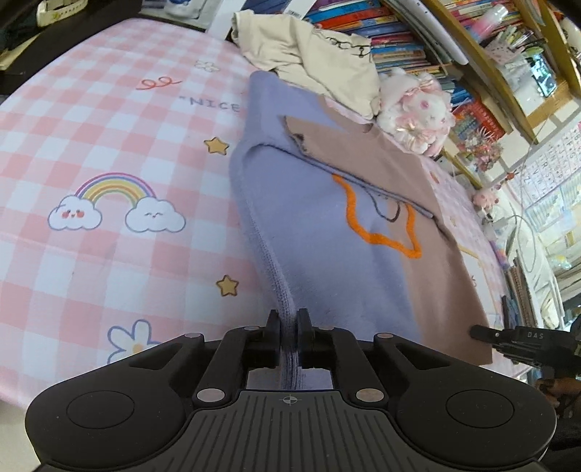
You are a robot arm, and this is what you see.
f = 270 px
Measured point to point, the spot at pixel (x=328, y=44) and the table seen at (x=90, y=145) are 47.2 centimetres apart.
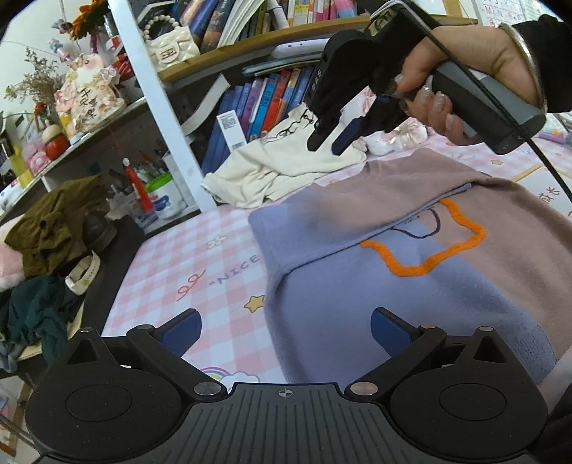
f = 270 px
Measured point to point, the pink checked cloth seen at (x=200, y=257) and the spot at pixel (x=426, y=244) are 33.2 centimetres apart.
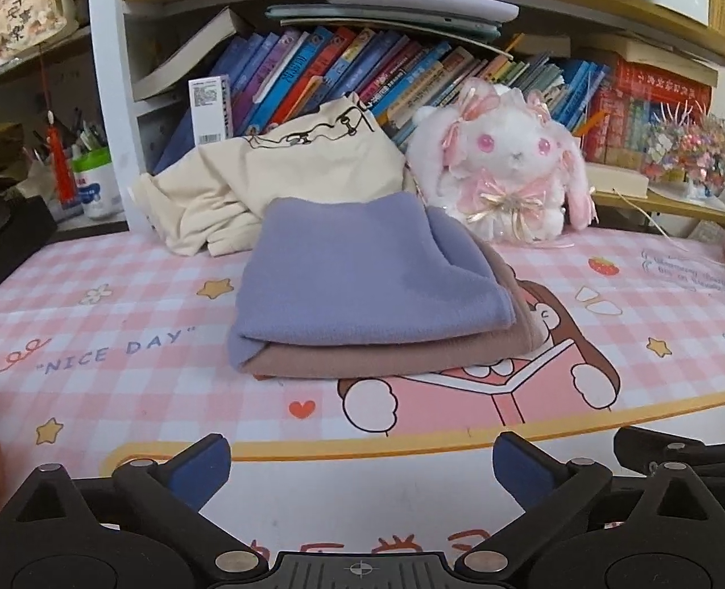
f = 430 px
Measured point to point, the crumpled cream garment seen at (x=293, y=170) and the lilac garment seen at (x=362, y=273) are 22.9 centimetres apart.
